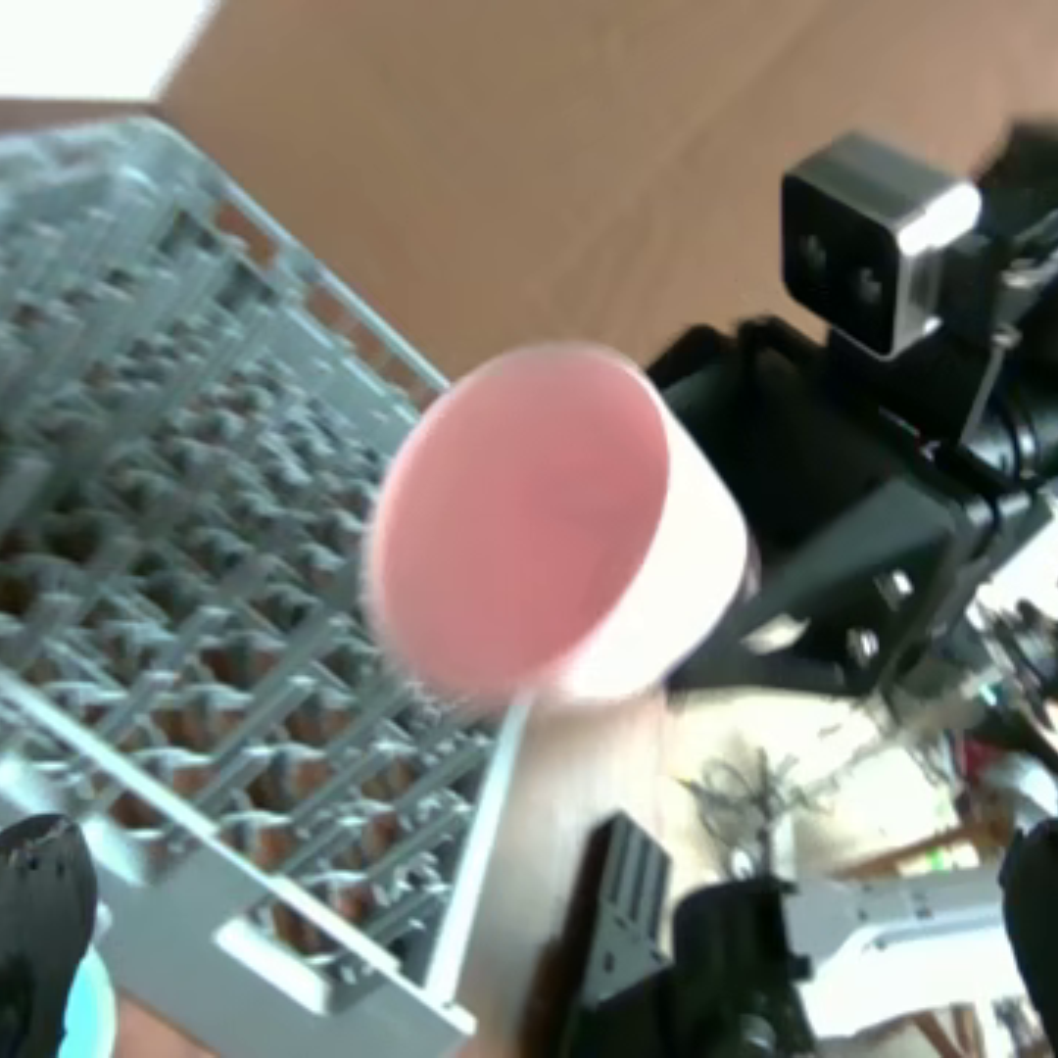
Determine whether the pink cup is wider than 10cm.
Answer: nope
